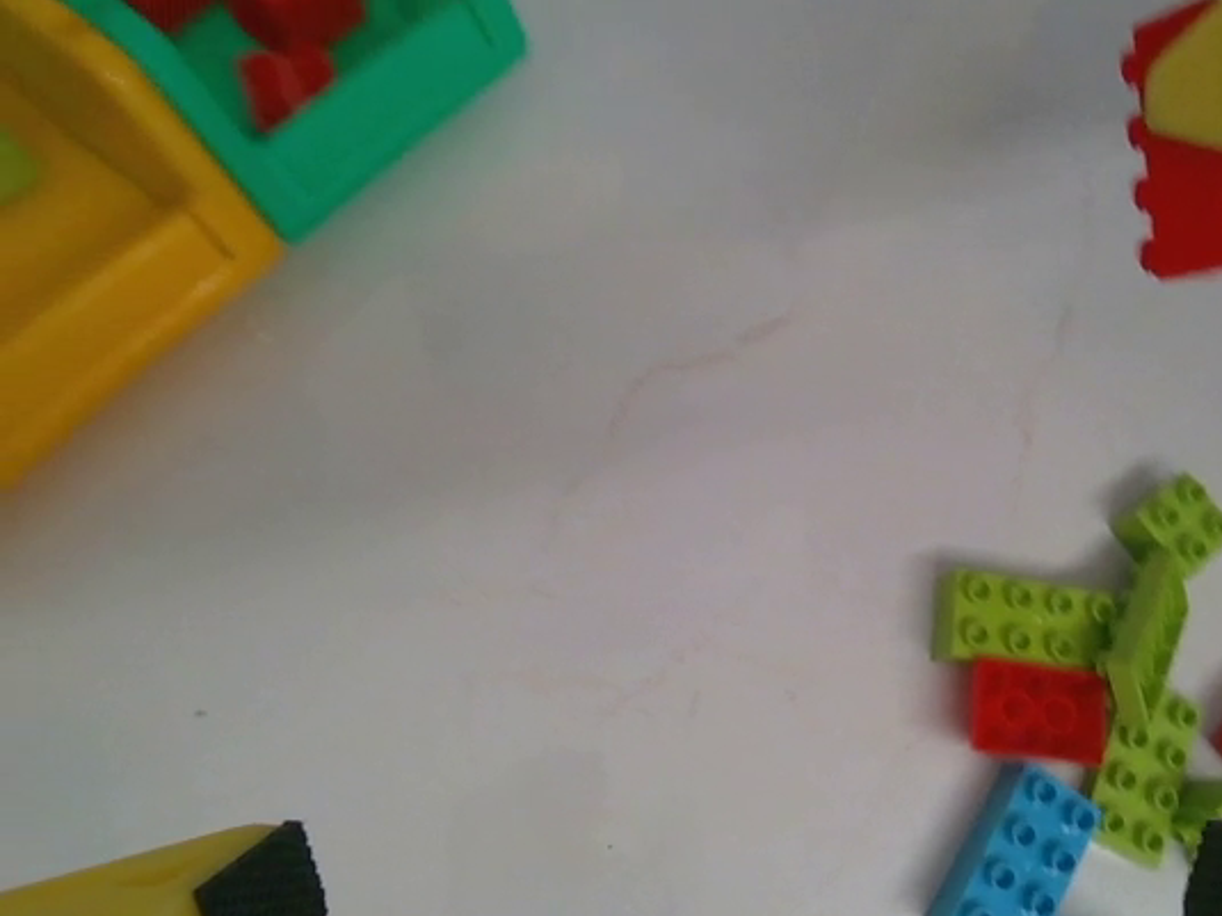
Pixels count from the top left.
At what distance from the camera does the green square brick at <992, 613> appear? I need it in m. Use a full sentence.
From the viewpoint of this photo, the green square brick at <992, 613> is 0.320 m away.
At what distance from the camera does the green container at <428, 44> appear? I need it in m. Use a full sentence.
From the viewpoint of this photo, the green container at <428, 44> is 0.309 m away.
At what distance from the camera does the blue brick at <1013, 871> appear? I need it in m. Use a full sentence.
From the viewpoint of this photo, the blue brick at <1013, 871> is 0.293 m away.
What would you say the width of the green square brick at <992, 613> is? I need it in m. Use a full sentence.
Side to side, the width of the green square brick at <992, 613> is about 0.029 m.
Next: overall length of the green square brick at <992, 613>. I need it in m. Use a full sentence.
Lengthwise, the green square brick at <992, 613> comes in at around 0.063 m.
